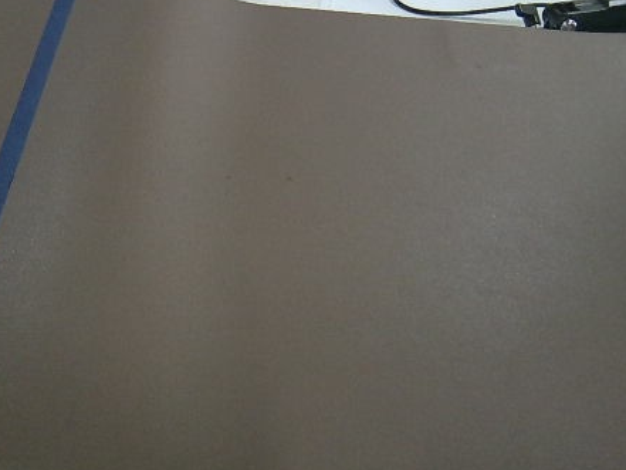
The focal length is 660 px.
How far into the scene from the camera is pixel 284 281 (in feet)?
0.86

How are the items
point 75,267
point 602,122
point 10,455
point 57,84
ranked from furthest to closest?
point 602,122 → point 57,84 → point 75,267 → point 10,455

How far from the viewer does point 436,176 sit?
300mm

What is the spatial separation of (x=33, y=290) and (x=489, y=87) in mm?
234

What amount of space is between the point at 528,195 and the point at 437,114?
5.8cm

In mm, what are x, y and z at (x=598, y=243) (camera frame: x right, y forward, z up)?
(122, 289, -4)

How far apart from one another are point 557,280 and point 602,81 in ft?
0.43

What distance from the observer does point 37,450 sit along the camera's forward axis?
0.705 ft

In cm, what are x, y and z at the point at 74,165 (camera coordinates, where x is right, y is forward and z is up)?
(-10.3, 28.1, 3.0)

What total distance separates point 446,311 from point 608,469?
7.7 cm

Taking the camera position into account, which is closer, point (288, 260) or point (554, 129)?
point (288, 260)

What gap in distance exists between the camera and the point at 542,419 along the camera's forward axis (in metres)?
0.24

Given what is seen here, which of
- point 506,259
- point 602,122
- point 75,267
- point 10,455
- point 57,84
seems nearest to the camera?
point 10,455

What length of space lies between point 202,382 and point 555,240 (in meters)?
0.16

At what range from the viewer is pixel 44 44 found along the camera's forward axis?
1.048 ft

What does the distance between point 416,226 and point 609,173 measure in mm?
100

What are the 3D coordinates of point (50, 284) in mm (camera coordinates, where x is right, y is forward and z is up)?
(-101, 249, -19)

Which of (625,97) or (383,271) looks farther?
(625,97)

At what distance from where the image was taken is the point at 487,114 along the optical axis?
1.066 ft

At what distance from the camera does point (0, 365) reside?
229 mm

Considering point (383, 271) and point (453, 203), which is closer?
point (383, 271)

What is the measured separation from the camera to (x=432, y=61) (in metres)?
0.34

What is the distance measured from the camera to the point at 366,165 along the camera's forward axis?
299 millimetres
